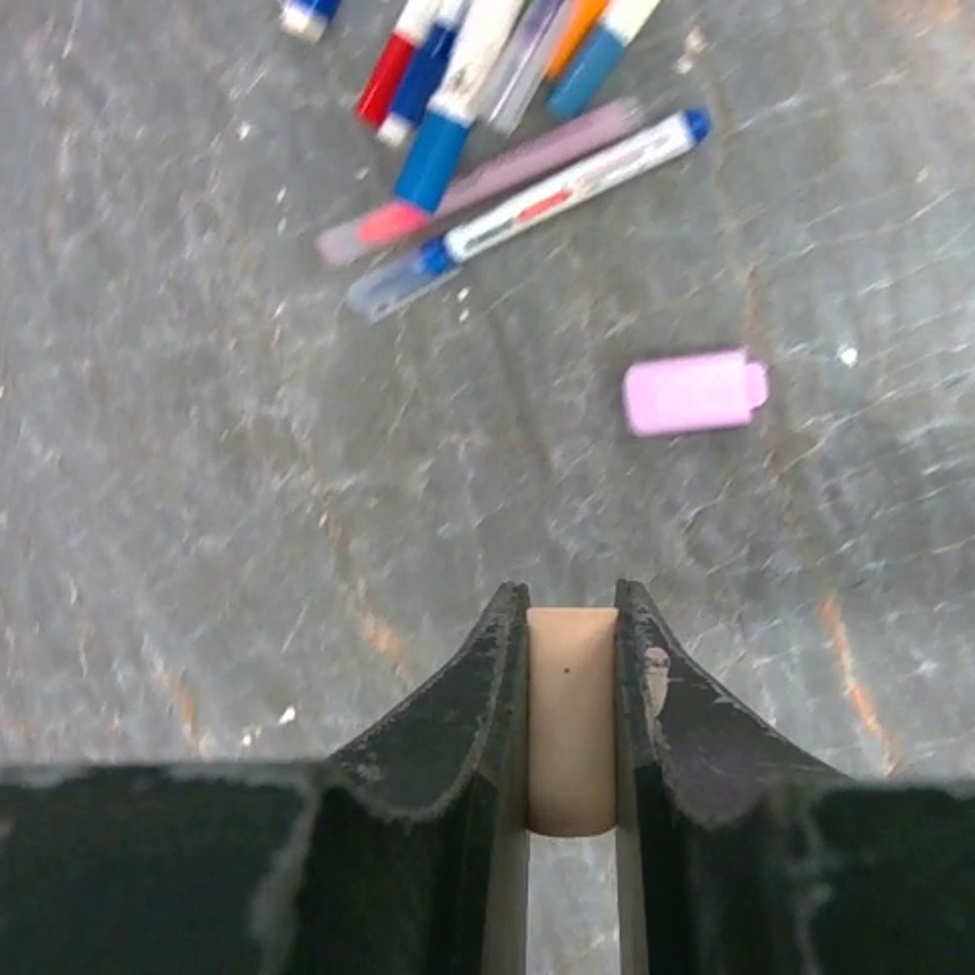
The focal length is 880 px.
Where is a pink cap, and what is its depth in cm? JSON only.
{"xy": [689, 395], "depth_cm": 27.8}
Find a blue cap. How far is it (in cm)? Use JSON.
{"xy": [419, 187], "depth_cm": 27.9}
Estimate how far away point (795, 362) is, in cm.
28.7
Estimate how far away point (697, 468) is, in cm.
30.0
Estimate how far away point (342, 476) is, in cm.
33.0
